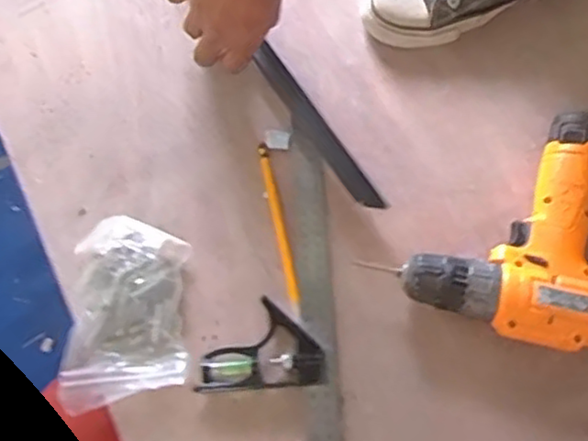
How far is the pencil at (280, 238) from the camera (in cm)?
57.5
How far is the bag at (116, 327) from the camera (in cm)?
53.1
